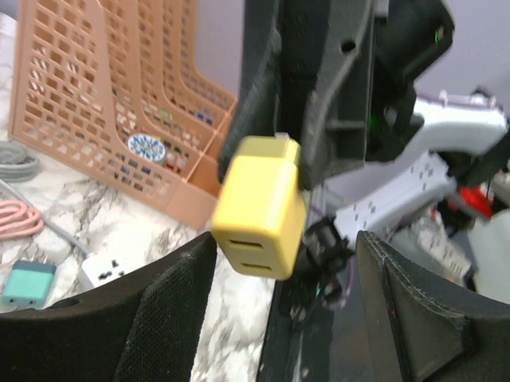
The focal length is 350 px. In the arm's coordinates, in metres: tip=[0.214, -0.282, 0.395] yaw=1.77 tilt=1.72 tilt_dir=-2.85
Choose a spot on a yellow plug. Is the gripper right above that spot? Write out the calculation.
Yellow plug: at (258, 219)
Spot straight below the gripper: below the picture
Offset right in the picture ≈ -0.023 m
Offset up in the picture ≈ -0.020 m (measured in the arm's xy plane; from this camera angle, the point appears above the landing spot)
Picture right, in the arm's axes = (cos(yaw), sin(yaw)) = (cos(1.77), sin(1.77)) = (-0.198, 0.980)
Picture up, in the arm's axes = (-sin(yaw), cos(yaw)) = (-0.980, -0.198)
Move = offset right × picture right + offset up × picture up = -0.023 × (-0.198, 0.980) + (-0.020) × (-0.980, -0.198) = (0.024, -0.019) m
Goal = tip + move = (0.214, -0.282) + (0.024, -0.019) = (0.238, -0.301) m
Length of the move = √(0.024² + (-0.019)²) = 0.031 m
Lined up (within 0.02 m)? 0.031 ≥ 0.02, so no
